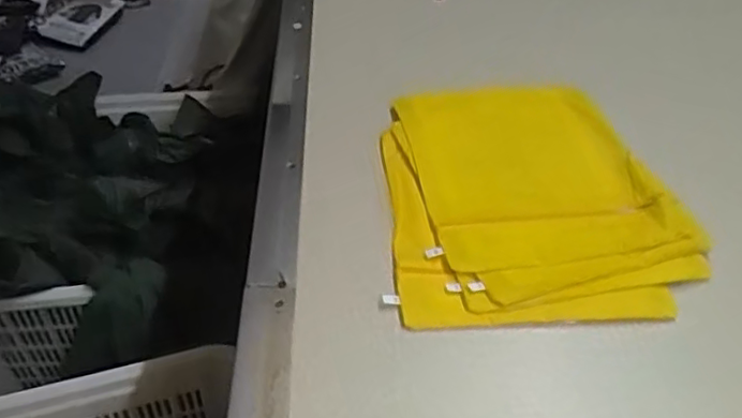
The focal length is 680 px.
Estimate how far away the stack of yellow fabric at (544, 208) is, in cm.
75.8
